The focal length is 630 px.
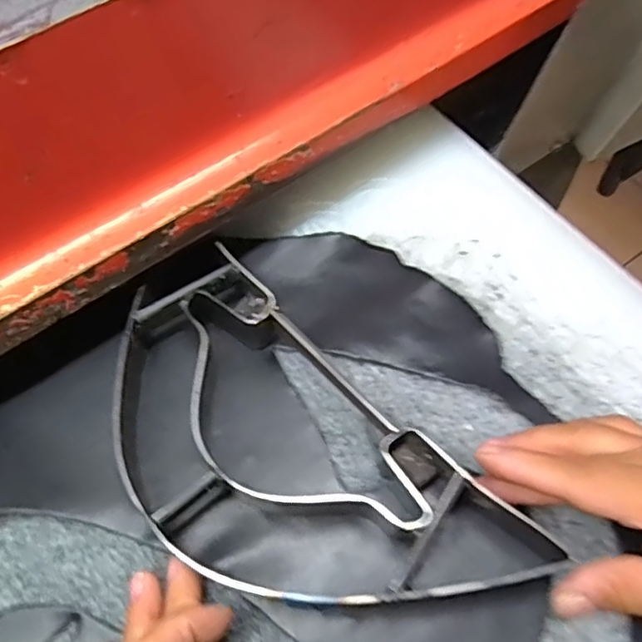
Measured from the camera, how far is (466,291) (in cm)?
37.4

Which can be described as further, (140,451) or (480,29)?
(480,29)

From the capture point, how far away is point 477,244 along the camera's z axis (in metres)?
0.388

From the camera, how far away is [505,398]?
13.33 inches

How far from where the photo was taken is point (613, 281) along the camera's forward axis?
0.374 metres

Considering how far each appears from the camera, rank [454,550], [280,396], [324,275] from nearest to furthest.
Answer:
[454,550], [280,396], [324,275]

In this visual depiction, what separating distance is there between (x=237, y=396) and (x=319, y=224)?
127mm

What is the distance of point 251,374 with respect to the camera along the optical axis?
348 mm

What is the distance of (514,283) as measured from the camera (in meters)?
0.376

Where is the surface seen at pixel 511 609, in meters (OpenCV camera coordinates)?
(0.088, 0.133, 0.289)

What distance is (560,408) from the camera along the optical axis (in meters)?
0.337

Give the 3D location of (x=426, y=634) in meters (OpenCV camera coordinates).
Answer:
(0.048, 0.142, 0.285)

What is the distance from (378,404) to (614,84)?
319 millimetres

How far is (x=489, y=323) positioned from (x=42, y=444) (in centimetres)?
25.3

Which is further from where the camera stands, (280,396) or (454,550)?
(280,396)

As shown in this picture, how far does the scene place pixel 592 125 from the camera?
50.4 cm

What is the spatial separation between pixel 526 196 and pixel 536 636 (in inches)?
10.14

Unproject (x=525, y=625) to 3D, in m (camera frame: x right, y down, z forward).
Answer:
(0.094, 0.139, 0.287)

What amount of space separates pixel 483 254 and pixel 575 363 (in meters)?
0.085

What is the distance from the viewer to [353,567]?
0.970 ft

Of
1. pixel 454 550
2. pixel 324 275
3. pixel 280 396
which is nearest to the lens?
pixel 454 550

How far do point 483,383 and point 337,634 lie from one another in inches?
5.79

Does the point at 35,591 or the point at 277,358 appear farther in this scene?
the point at 277,358
